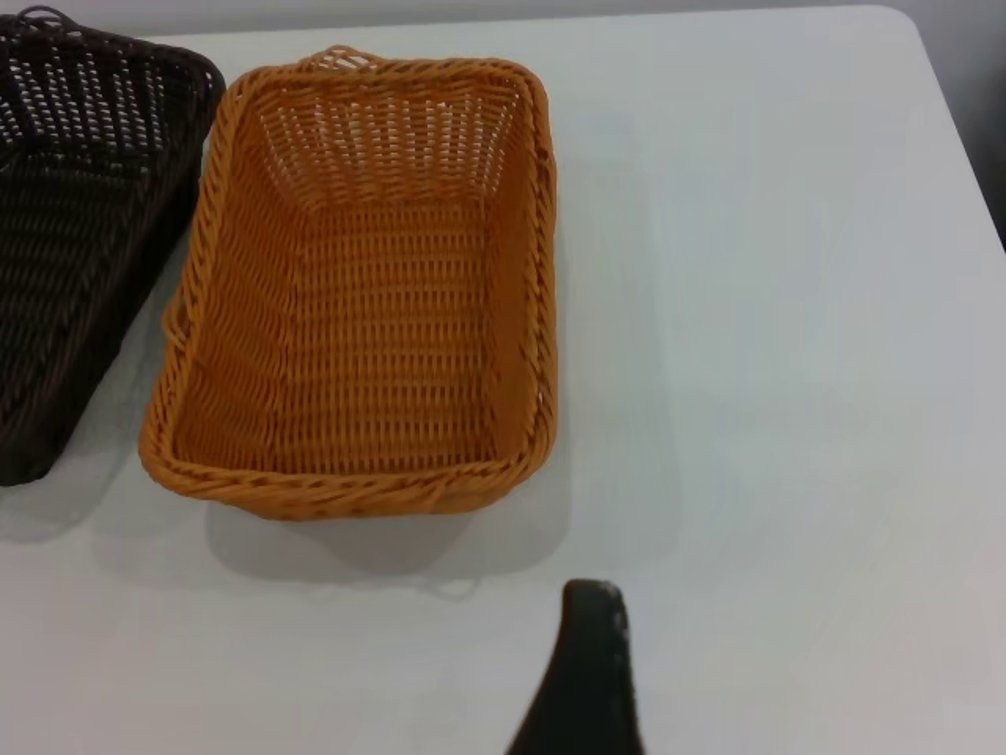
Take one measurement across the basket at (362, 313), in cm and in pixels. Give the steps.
Actual span ≈ 19.9 cm
Edge pixels: (181, 283), (554, 283)
Span in pixels = 554 − 181 = 373 px
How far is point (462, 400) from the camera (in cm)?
55.0
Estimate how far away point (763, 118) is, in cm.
67.1
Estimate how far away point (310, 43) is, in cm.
74.8
